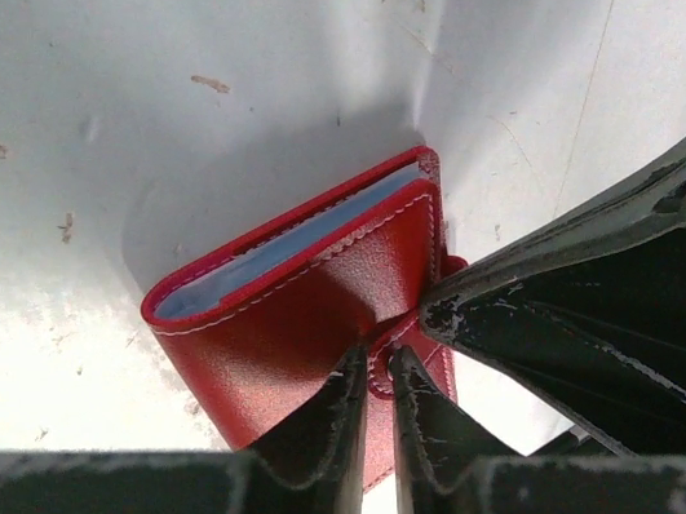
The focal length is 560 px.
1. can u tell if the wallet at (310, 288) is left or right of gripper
left
